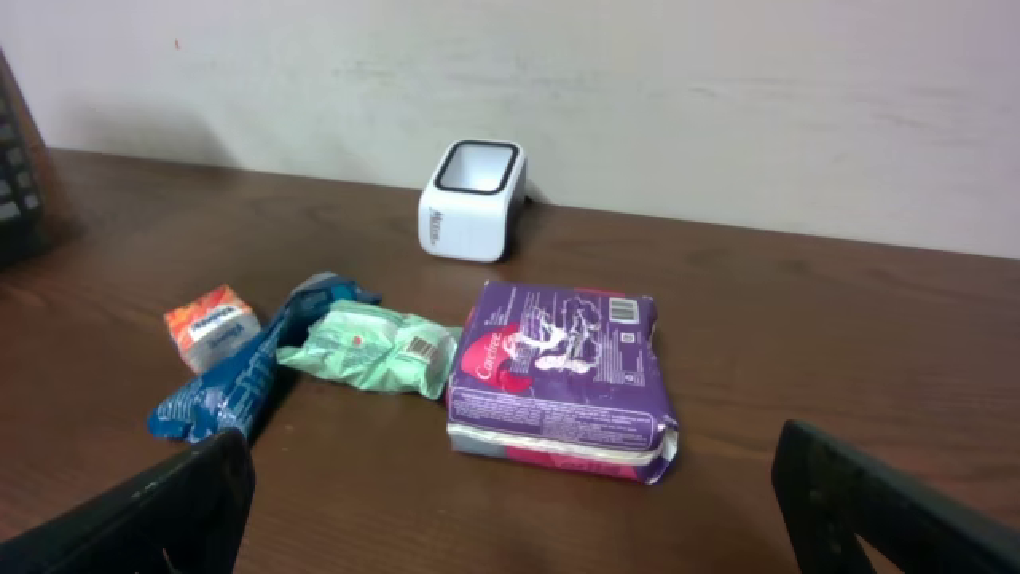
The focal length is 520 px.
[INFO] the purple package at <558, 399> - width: 5 in.
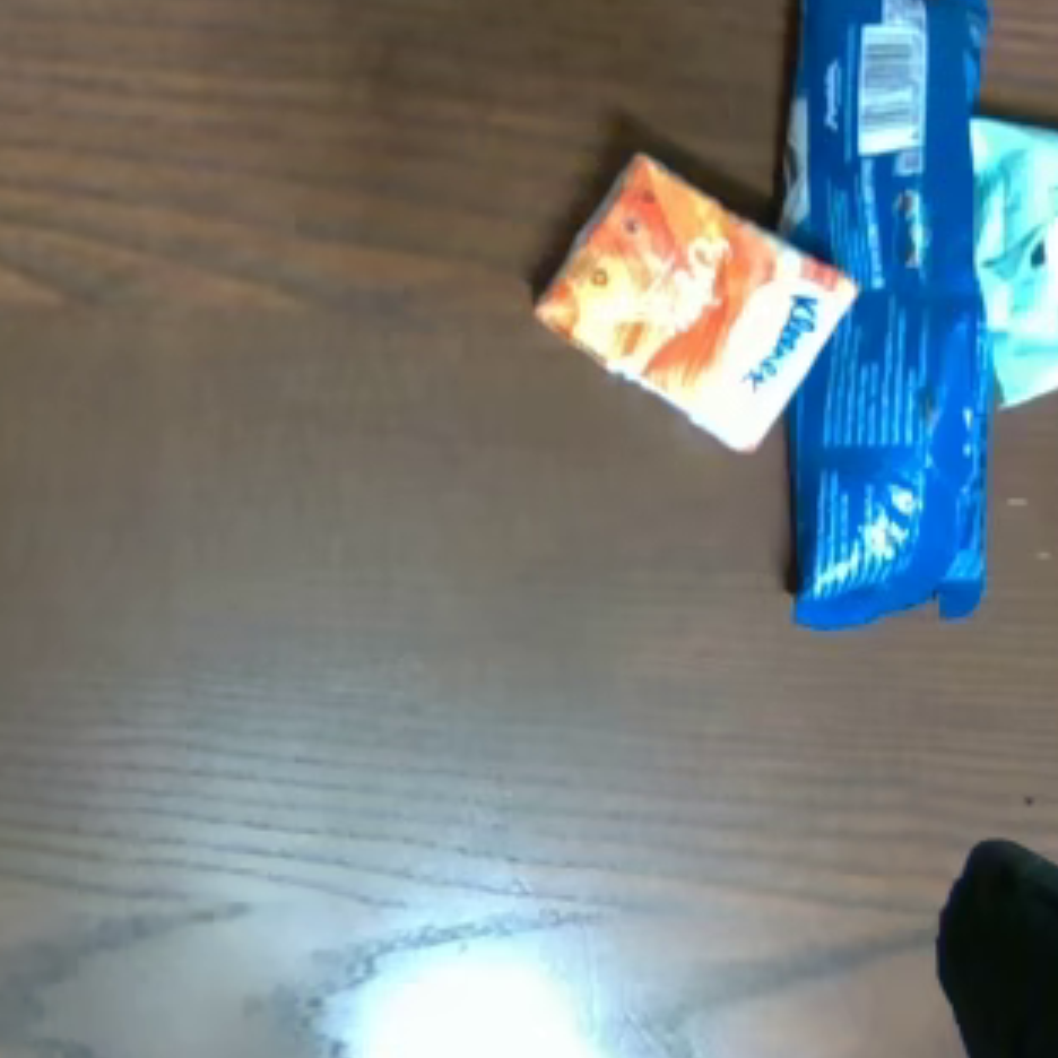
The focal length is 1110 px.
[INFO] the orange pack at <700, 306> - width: 2 in.
